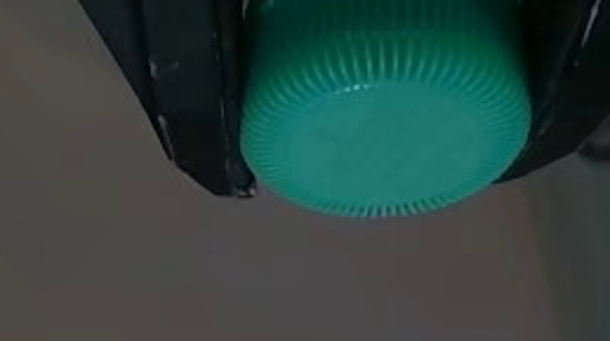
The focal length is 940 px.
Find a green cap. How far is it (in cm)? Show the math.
Location: (385, 74)
Edges: (248, 67), (521, 67)
Apparent size = 521 - 248 = 273 px
True size ≈ 2.4 cm
Distance from the camera = focal length * true size / apparent size = 940 * 2.4 / 273 = 8.3 cm
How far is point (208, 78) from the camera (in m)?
0.081
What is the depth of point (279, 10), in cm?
8.1
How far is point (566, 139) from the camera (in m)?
0.089
